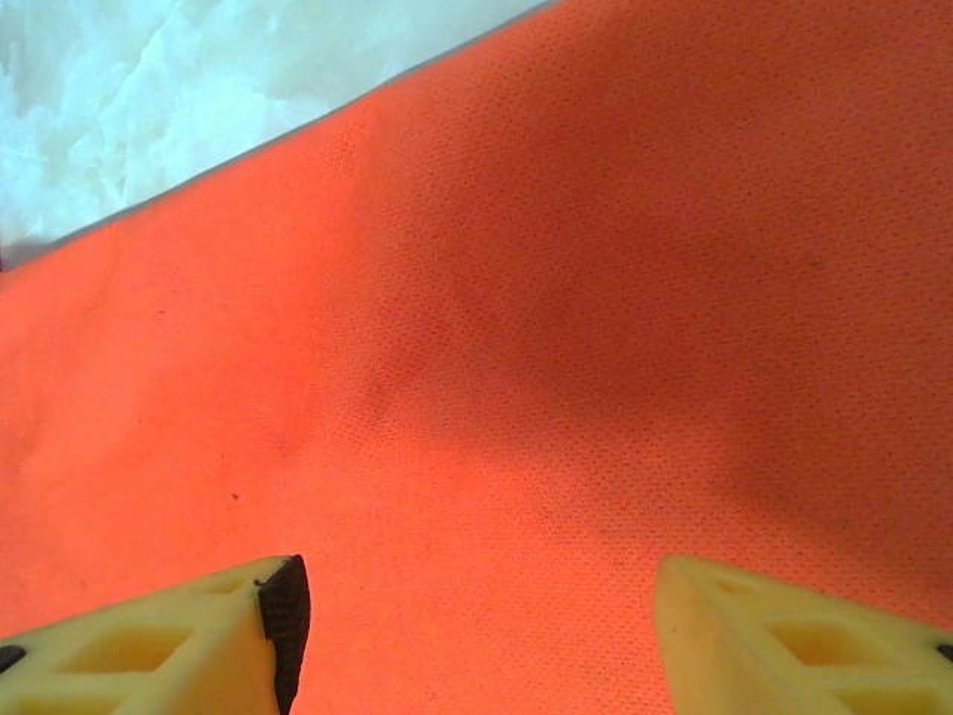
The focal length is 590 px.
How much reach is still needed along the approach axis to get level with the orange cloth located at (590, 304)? 4.4 cm.
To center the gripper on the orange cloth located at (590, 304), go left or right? Right.
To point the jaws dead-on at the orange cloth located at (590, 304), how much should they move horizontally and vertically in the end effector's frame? 2.3 cm right, then 3.1 cm up.
